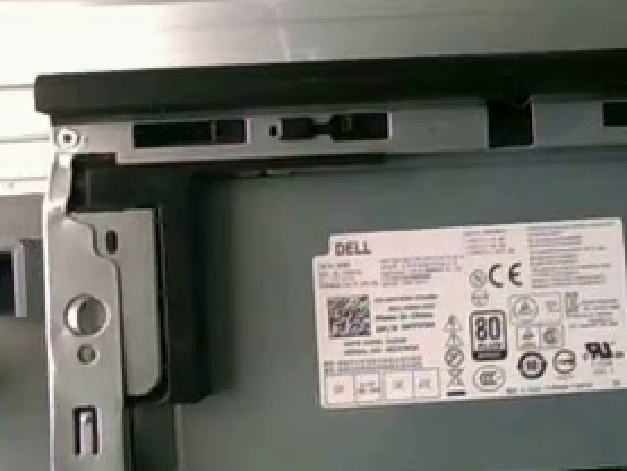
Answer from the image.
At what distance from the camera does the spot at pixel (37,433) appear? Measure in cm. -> 38.1cm
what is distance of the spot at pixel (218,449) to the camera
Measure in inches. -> 8.8in
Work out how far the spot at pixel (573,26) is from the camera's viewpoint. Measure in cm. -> 37.2cm
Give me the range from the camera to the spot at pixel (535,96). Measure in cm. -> 20.8cm
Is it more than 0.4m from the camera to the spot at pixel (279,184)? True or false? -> false
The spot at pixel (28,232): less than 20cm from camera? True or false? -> false
